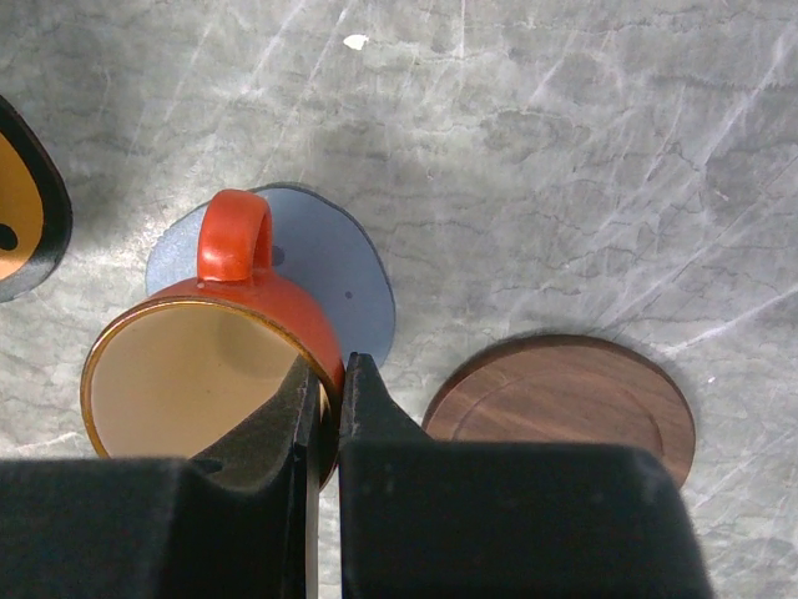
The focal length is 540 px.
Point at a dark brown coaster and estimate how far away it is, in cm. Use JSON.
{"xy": [555, 387], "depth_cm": 17.4}
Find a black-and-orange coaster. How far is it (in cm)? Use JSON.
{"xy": [26, 240], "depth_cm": 18.0}
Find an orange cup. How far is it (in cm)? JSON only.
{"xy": [191, 356], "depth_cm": 13.9}
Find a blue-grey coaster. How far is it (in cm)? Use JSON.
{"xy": [327, 258], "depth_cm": 16.9}
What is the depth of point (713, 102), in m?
0.139
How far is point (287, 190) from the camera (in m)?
0.162
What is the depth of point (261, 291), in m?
0.127
